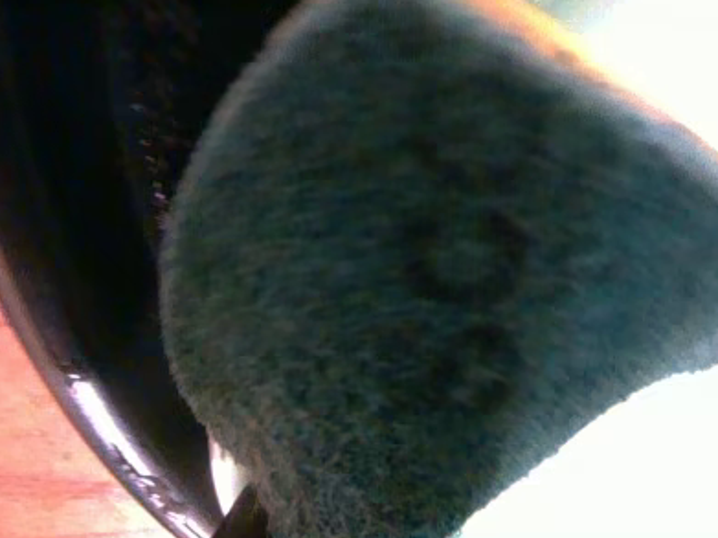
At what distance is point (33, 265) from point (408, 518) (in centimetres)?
6.9

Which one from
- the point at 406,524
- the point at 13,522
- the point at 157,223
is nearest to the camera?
the point at 406,524

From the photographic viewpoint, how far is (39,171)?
0.084 meters

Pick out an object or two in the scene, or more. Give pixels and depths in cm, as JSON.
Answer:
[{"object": "grey-green sponge", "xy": [467, 294], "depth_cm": 6.8}]

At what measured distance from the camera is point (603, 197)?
7.0cm

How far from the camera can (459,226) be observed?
0.068 meters

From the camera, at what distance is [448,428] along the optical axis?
0.231ft

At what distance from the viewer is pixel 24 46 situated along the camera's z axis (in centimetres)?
7.5

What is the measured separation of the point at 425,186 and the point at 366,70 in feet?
0.050

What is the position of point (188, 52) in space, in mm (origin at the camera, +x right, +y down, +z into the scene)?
(-23, -29, 79)

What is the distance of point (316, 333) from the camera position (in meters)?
0.070

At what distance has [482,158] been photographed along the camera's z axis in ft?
0.226

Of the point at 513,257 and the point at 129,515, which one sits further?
the point at 129,515

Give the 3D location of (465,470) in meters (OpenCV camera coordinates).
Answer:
(0.012, 0.024, 0.070)

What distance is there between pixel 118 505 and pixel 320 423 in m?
0.088

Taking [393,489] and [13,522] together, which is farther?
[13,522]

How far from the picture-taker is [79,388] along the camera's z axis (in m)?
0.105
